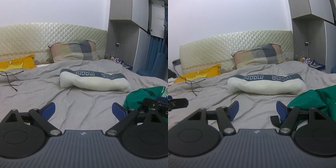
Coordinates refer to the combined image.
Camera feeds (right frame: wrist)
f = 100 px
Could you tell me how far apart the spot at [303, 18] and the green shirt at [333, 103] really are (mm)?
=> 1463 mm
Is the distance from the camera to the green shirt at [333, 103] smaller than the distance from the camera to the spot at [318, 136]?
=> no
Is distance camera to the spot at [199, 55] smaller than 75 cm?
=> no
